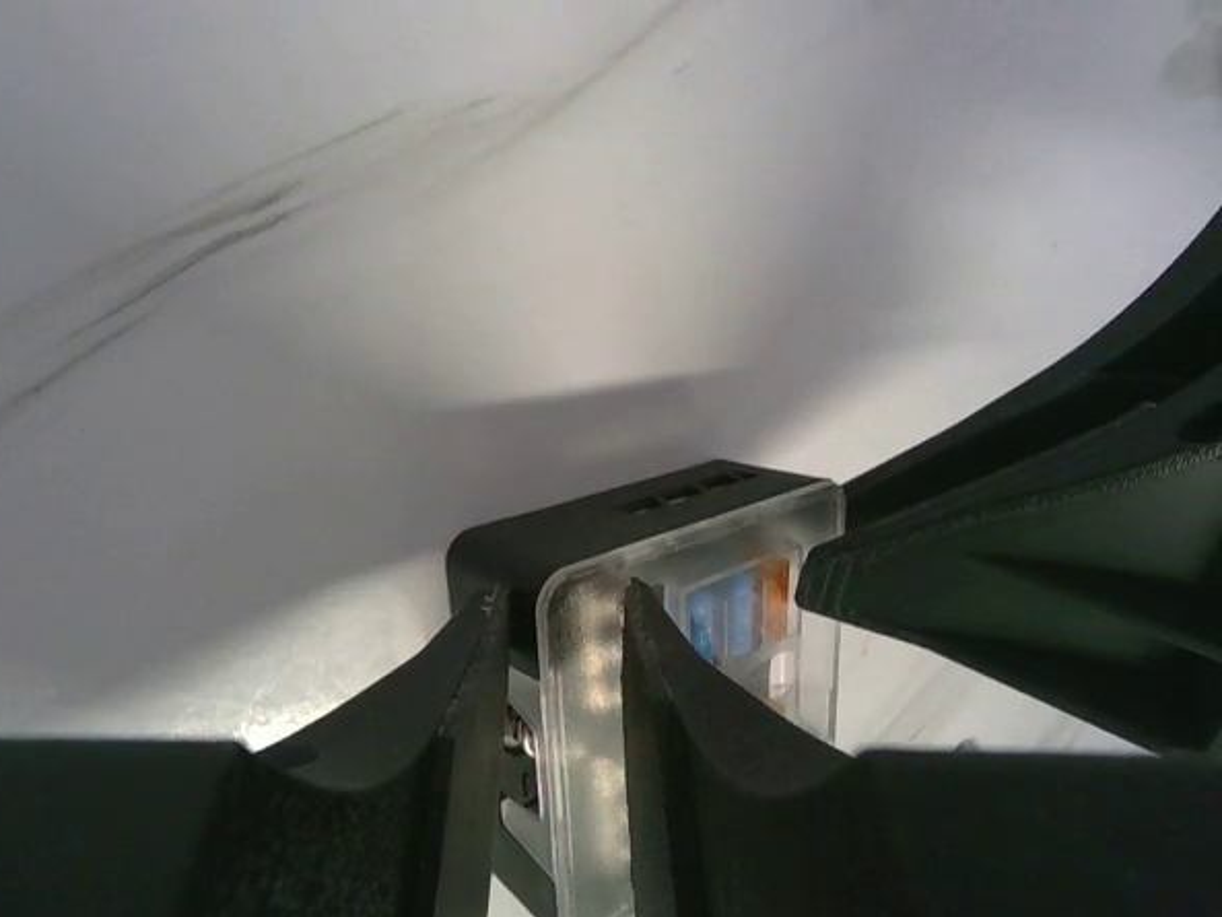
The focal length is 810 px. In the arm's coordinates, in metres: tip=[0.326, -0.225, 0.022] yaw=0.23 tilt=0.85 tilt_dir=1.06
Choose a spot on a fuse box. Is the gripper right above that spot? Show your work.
Fuse box: pixel (594, 526)
Going straight down, the gripper lands at: (528, 594)
Offset right in the image ≈ 0.018 m
Offset up in the image ≈ 0.008 m
Image right, in the arm's axes = (cos(yaw), sin(yaw)) = (cos(0.23), sin(0.23)) = (0.974, 0.228)
Image up, in the arm's axes = (-sin(yaw), cos(yaw)) = (-0.228, 0.974)
Move = offset right × image right + offset up × image up = 0.018 × (0.974, 0.228) + 0.008 × (-0.228, 0.974) = (0.016, 0.012) m
Target = tip + move = (0.326, -0.225) + (0.016, 0.012) = (0.342, -0.213) m
Length of the move = √(0.016² + 0.012²) = 0.02000 m
Lined up (within 0.02 m)? 0.02000 ≥ 0.02, so no
